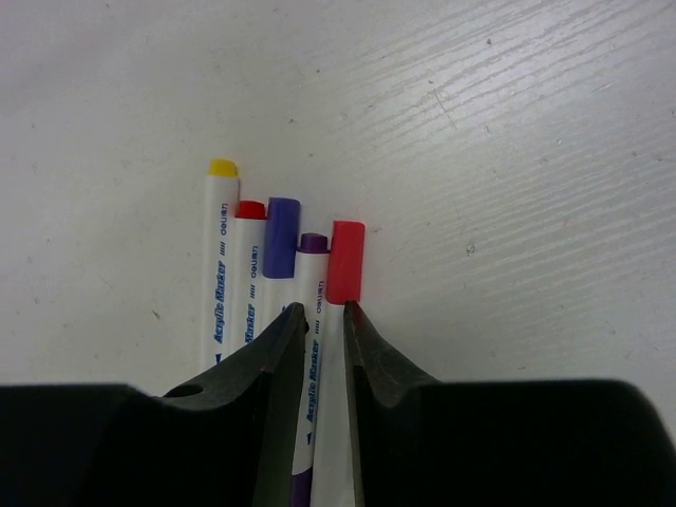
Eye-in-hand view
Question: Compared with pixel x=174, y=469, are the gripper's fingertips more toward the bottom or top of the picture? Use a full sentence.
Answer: The gripper's fingertips are nearer the top of the picture than pixel x=174, y=469.

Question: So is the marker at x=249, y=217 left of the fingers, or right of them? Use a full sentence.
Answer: For alignment with the marker at x=249, y=217, the direction of travel is left.

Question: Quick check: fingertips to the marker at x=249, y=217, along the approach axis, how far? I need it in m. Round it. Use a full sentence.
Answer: The forward offset of the marker at x=249, y=217 from the gripper's fingertips along the approach axis is 0.03 meters.

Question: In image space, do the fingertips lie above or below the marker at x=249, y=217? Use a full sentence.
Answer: The fingertips appear below the marker at x=249, y=217 in the picture.

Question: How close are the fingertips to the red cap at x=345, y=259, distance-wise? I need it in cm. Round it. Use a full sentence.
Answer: The red cap at x=345, y=259 lies roughly 2 centimeters from the fingertips.

